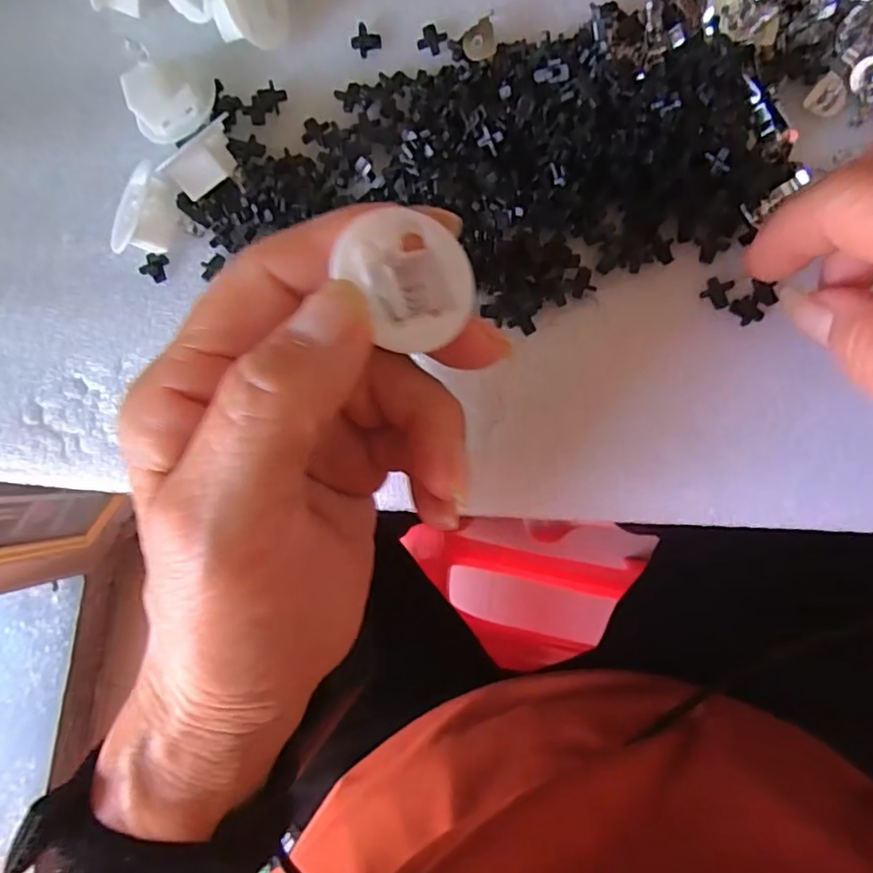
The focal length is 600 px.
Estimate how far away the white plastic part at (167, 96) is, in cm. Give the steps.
Endpoints: (124, 98), (214, 98)
Actual size: about 3.2 cm
Apparent size = 214 - 124 = 90 px
Depth = focal length * actual size / apparent size = 600 * 3.2 / 90 = 21.3 cm
